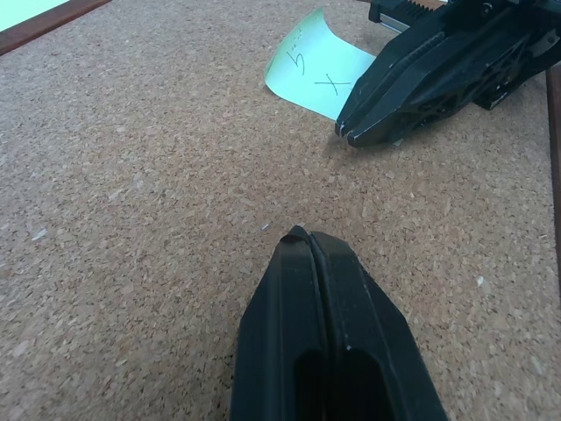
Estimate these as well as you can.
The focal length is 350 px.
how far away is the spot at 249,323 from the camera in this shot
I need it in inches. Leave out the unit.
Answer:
2.6
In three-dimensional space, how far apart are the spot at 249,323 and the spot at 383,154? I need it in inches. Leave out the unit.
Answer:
3.7
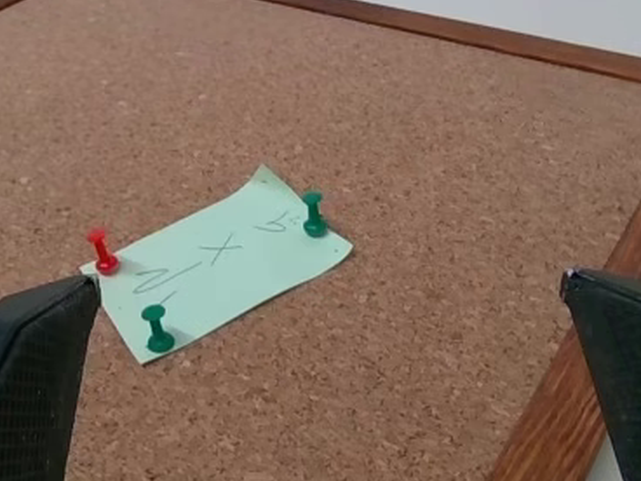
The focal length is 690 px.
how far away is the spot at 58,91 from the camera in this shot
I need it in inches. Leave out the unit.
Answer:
12.3
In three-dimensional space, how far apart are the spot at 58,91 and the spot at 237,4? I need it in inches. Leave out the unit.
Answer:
4.6
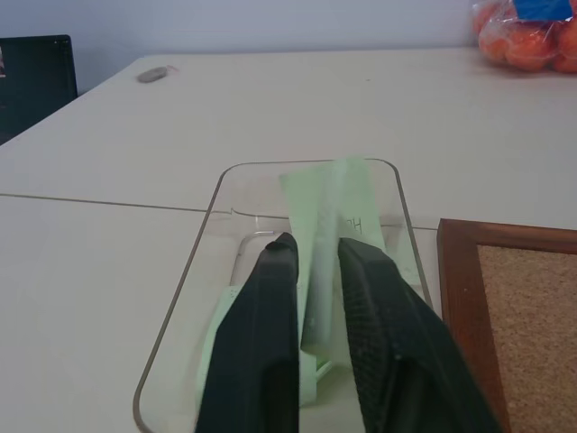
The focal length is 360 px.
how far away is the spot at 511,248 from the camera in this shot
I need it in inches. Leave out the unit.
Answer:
10.0
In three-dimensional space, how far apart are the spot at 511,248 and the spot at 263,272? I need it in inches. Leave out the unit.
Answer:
9.6
